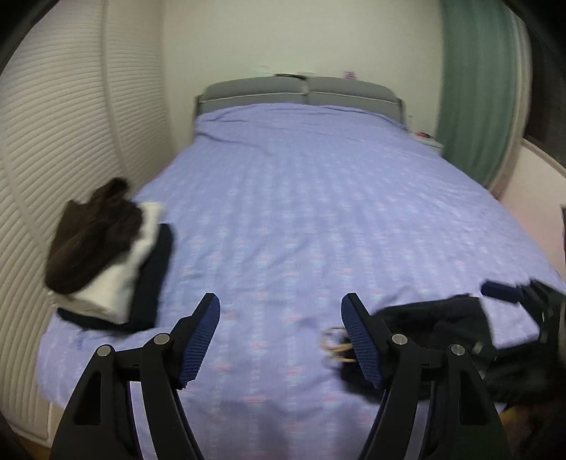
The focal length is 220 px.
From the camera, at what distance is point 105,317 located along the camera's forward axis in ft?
0.83

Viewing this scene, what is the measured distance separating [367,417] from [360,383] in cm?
5.7

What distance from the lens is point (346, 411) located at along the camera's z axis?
0.22 metres

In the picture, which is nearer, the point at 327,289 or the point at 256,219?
the point at 327,289

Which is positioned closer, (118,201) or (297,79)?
(118,201)

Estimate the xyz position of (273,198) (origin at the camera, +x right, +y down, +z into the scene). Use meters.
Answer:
(-0.022, -0.115, 0.593)

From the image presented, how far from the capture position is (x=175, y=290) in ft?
1.22

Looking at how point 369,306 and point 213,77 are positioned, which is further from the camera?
point 213,77

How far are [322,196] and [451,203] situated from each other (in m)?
0.49

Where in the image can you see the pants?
(435, 329)

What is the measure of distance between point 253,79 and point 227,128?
2.597ft

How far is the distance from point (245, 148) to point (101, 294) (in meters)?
0.91

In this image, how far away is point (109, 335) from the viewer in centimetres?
28.8

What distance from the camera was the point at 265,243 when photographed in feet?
1.50

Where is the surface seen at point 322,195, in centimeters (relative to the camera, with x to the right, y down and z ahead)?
(11.5, -12.4, 59.4)

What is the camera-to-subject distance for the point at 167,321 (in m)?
0.33

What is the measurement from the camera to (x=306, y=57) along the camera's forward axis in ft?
5.01

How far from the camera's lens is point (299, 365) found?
0.909ft
